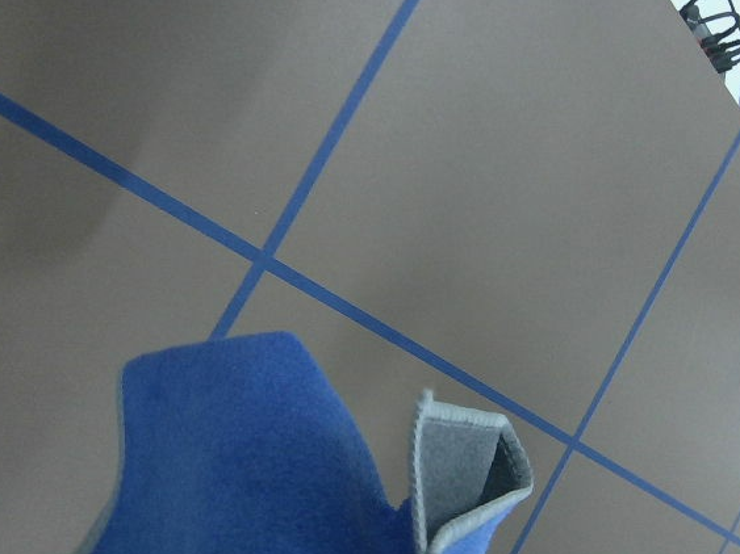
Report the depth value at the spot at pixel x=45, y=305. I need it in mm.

It's about 363 mm away.

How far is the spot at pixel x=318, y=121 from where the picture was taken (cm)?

Depth: 42.1 cm.

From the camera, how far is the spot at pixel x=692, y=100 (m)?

Close to 0.605 m.

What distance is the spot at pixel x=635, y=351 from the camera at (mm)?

Approximately 648 mm.

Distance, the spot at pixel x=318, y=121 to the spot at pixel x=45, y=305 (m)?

Straight line: 0.207 m.

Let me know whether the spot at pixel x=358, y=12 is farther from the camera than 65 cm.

No

